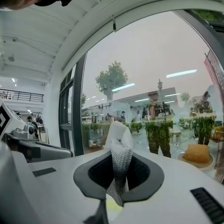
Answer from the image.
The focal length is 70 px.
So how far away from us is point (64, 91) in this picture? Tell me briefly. The camera's distance to point (64, 91) comes out to 1.46 m.
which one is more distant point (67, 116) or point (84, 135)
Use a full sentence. Between point (84, 135) and point (67, 116), the one that lies farther from the camera is point (67, 116).
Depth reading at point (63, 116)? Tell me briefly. The photo places point (63, 116) at a depth of 1.53 m.
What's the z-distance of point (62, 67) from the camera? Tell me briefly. Point (62, 67) sits 1.59 m from the camera.
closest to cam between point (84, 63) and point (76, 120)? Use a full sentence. Between point (84, 63) and point (76, 120), the one closer to the camera is point (76, 120).
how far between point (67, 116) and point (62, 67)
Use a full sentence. A straight line from point (67, 116) to point (62, 67) would be 1.32 m long.
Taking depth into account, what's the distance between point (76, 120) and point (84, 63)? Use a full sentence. The segment joining point (76, 120) and point (84, 63) has a length of 1.04 m.
